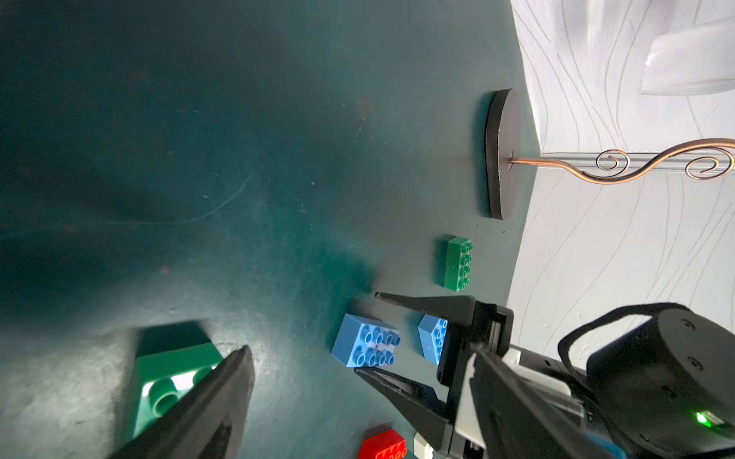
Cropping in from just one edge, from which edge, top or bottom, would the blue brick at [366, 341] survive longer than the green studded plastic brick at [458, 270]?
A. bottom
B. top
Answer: B.
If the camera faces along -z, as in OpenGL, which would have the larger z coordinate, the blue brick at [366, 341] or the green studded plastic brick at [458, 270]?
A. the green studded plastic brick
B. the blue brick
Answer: B.
